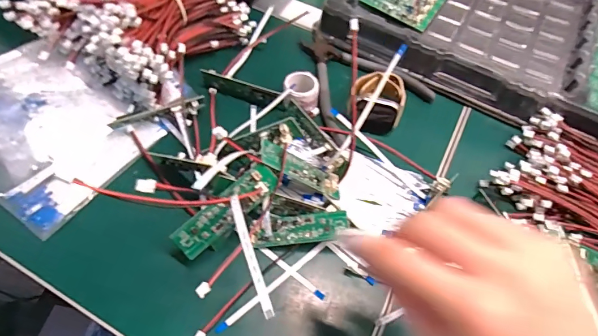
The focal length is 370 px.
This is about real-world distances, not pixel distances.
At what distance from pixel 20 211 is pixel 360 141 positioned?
27.5cm

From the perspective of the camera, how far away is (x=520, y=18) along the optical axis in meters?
0.455

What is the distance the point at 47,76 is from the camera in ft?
1.081

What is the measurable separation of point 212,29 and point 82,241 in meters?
0.230

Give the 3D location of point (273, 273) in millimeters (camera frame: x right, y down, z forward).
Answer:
(-19, 79, 278)

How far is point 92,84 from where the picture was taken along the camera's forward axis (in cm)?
34.2

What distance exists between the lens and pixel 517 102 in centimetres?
35.8

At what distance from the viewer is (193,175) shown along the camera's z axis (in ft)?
1.021

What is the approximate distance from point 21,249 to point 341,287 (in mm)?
233

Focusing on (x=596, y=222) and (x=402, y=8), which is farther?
(x=402, y=8)

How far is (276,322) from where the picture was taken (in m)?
0.263

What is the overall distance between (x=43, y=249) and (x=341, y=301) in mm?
219

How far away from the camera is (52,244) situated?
27.5cm

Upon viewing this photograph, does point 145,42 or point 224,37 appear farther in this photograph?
point 224,37

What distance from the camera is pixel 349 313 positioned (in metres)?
0.266

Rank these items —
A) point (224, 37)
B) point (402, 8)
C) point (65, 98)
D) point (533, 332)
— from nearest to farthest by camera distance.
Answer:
point (533, 332) → point (65, 98) → point (224, 37) → point (402, 8)

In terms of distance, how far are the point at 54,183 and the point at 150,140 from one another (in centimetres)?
8.1

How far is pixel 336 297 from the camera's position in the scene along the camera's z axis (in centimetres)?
27.1

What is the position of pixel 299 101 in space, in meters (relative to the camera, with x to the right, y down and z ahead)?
(0.000, -0.061, 0.339)

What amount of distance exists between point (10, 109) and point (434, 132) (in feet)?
1.329

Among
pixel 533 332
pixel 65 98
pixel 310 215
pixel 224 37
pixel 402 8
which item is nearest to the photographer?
pixel 533 332

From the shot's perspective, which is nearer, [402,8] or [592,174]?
[592,174]

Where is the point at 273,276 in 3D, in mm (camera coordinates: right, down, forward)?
(-19, 81, 277)
